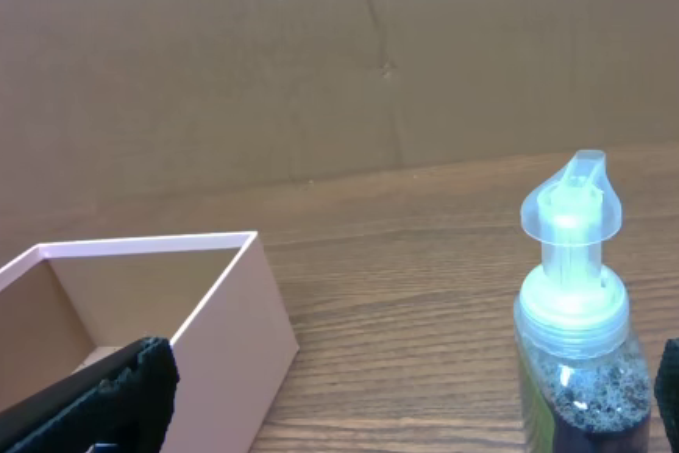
approach-axis distance from the gripper tips to the bottle seen at 581,370: 71 mm
left or right from the fingertips to the bottle seen at 581,370: right
wrist-cam vertical offset from the gripper's centerline to the bottle seen at 581,370: down 71 mm
